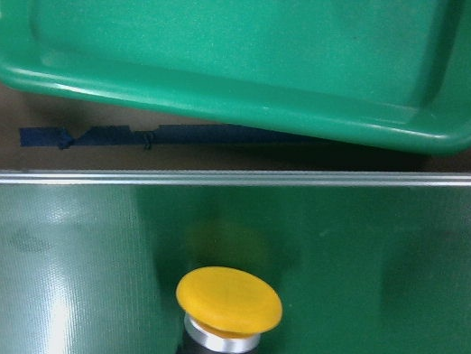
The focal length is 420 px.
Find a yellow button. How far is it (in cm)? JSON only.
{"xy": [229, 300], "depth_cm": 15.5}
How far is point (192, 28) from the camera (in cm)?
20.8
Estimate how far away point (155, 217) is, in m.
0.165
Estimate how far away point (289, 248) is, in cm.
16.7
